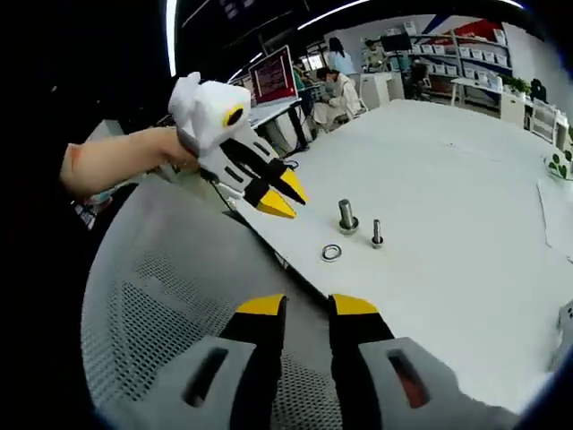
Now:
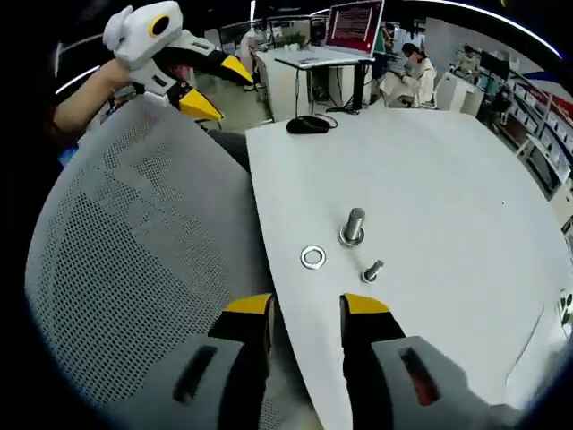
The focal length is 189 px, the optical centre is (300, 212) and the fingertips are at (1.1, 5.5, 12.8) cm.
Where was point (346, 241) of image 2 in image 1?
[347, 229]
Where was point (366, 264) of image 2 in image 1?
[370, 237]
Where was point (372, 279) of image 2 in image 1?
[380, 242]
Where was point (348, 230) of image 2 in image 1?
[344, 219]
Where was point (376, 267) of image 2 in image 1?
[376, 227]
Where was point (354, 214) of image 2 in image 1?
[342, 204]
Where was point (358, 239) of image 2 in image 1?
[355, 223]
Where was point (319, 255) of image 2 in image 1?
[334, 250]
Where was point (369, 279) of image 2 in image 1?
[378, 243]
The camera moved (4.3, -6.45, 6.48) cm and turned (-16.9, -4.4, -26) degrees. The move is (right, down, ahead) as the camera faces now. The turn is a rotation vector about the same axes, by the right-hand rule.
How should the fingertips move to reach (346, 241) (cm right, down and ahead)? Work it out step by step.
Same point in image 1: (347, 229)
Lens distortion: small
Corrected for the turn = (347, 229) rotated by (16.9, 4.4, 26) degrees = (362, 197)
Parallax in y = 197 − 241 = -44 px
Pixels from centre = 197 − 212 = -15 px
Depth = (focal length × move down − pixels from centre × move ahead) / parallax = (189 × (-6.45) − (-15) × 6.48) / (-44) = (-1219.05 − (-97.2)) / (-44) = -1121.85 / (-44) = 25.5 cm
Right of the camera ≈ 6.4 cm
Down from the camera ≈ 4.1 cm
Offset = (right, down, depth) − fingertips = (6.4, 4.1, 25.5) − (1.1, 5.5, 12.8) = (5.3, -1.4, 12.7) cm
Between the fingers? no
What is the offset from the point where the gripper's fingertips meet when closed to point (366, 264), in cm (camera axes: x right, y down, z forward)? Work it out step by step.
Same point in image 1: (370, 237)
Lens distortion: small
Corrected for the turn = (370, 237) rotated by (16.9, 4.4, 26) degrees = (379, 215)
Parallax in y = 215 − 264 = -49 px
Pixels from centre = 215 − 212 = 3 px
Depth = (focal length × move down − pixels from centre × move ahead) / parallax = (189 × (-6.45) − 3 × 6.48) / (-49) = (-1219.05 − 19.44) / (-49) = -1238.49 / (-49) = 25.3 cm
Right of the camera ≈ 9.4 cm
Down from the camera ≈ 7.5 cm
Offset = (right, down, depth) − fingertips = (9.4, 7.5, 25.3) − (1.1, 5.5, 12.8) = (8.3, 2.0, 12.5) cm
Between the fingers? no
